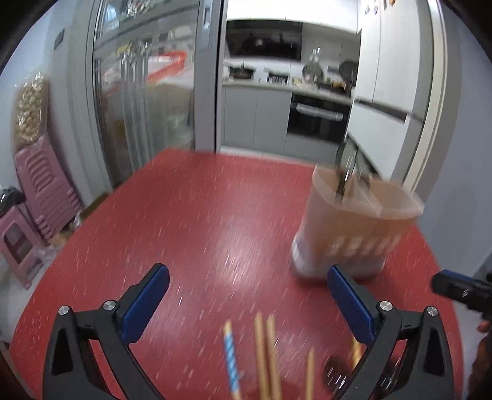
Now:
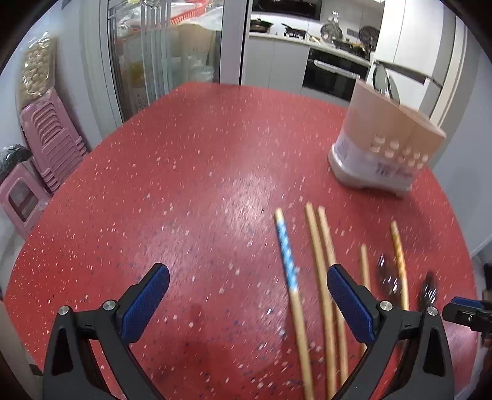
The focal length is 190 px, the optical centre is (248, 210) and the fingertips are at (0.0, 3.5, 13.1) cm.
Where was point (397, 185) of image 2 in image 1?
[365, 270]
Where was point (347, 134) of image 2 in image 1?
[305, 235]
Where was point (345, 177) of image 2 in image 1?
[304, 275]
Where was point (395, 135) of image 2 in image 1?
[356, 231]
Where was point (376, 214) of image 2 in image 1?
[335, 309]
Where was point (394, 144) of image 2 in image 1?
[357, 238]
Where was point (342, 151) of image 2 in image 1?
[300, 249]
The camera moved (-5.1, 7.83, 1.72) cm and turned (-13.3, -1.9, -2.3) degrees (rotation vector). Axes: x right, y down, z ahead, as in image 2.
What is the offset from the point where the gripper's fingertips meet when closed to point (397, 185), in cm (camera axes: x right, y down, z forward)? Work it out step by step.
Match in image 1: (365, 270)
Lens distortion: too large to triangulate
Depth ≈ 21.5 cm
Right of the camera ≈ 21.9 cm
Down from the camera ≈ -3.6 cm
Offset = (right, down, depth) − fingertips = (21.9, -3.6, 21.5) − (0.0, 3.5, 13.1) = (21.9, -7.1, 8.4) cm
Between the fingers? no
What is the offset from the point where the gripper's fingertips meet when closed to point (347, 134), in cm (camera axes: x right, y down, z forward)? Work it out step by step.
Match in image 1: (305, 235)
Lens distortion: too large to triangulate
Depth ≈ 20.4 cm
Right of the camera ≈ 12.6 cm
Down from the camera ≈ -9.6 cm
Offset = (right, down, depth) − fingertips = (12.6, -9.6, 20.4) − (0.0, 3.5, 13.1) = (12.6, -13.1, 7.3) cm
Between the fingers? no
